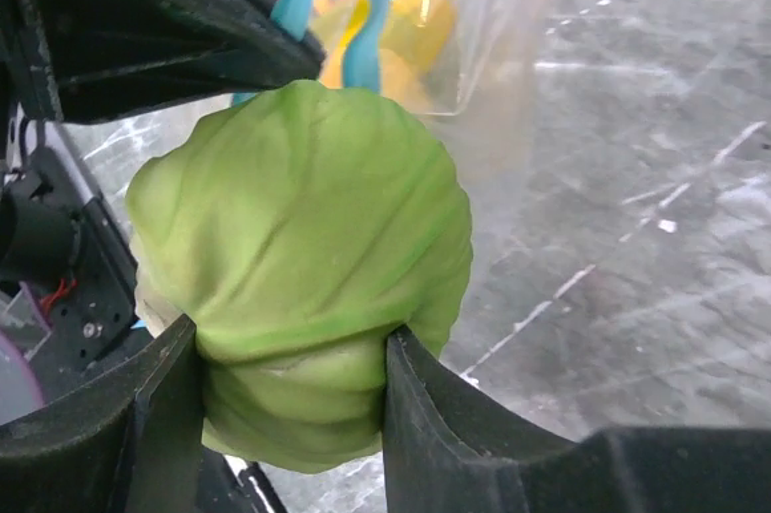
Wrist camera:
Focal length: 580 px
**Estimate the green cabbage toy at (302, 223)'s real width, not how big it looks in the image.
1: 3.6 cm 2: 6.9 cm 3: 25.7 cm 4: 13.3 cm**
2

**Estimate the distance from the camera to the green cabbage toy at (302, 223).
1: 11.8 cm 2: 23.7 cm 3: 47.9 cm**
1

